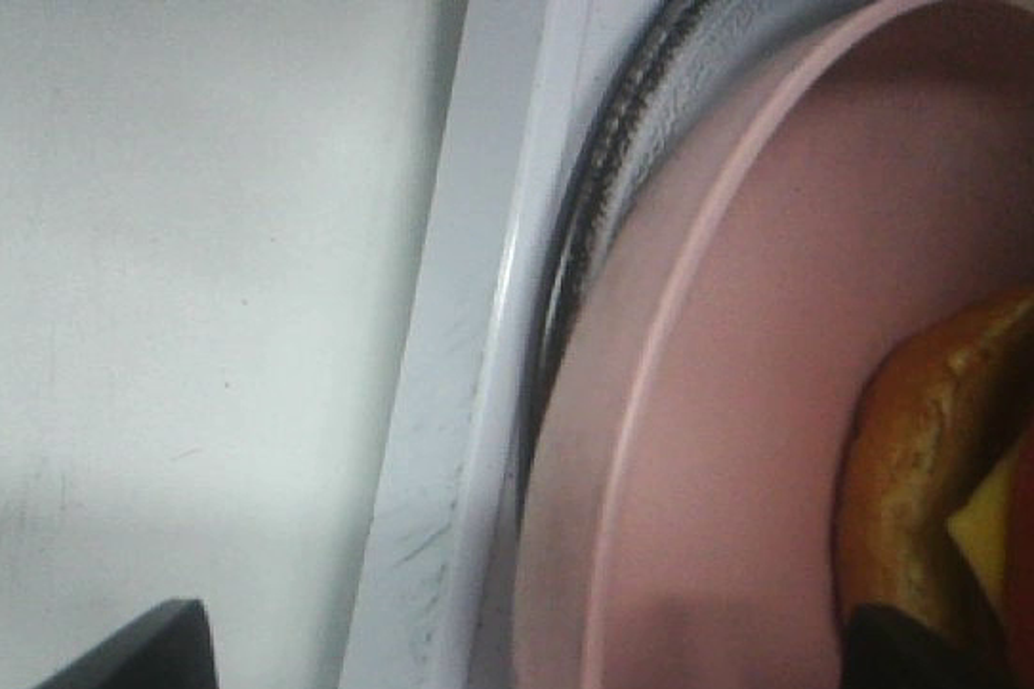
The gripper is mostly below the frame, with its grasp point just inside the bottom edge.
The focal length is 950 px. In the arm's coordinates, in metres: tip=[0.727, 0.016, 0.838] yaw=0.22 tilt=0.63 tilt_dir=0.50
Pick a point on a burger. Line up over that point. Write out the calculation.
Burger: at (991, 504)
Going straight down, the gripper lands at: (277, 511)
Offset right in the picture ≈ 0.083 m
Offset up in the picture ≈ 0.011 m
Picture right, in the arm's axes = (cos(yaw), sin(yaw)) = (cos(0.22), sin(0.22)) = (0.976, 0.218)
Picture up, in the arm's axes = (-sin(yaw), cos(yaw)) = (-0.218, 0.976)
Move = offset right × picture right + offset up × picture up = 0.083 × (0.976, 0.218) + 0.011 × (-0.218, 0.976) = (0.079, 0.029) m
New position = tip + move = (0.727, 0.016) + (0.079, 0.029) = (0.806, 0.045) m
Distance to move = √(0.079² + 0.029²) = 0.084 m
Lined up before the move (within 0.02 m)? 0.084 ≥ 0.02, so no
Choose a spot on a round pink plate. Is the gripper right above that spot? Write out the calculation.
Round pink plate: at (926, 157)
Going straight down, the gripper lands at: (277, 511)
Offset right in the picture ≈ 0.115 m
Offset up in the picture ≈ 0.070 m
Picture right, in the arm's axes = (cos(yaw), sin(yaw)) = (cos(0.22), sin(0.22)) = (0.976, 0.218)
Picture up, in the arm's axes = (-sin(yaw), cos(yaw)) = (-0.218, 0.976)
Move = offset right × picture right + offset up × picture up = 0.115 × (0.976, 0.218) + 0.070 × (-0.218, 0.976) = (0.097, 0.093) m
New position = tip + move = (0.727, 0.016) + (0.097, 0.093) = (0.824, 0.109) m
Distance to move = √(0.097² + 0.093²) = 0.134 m
Lined up (within 0.02 m)? 0.134 ≥ 0.02, so no
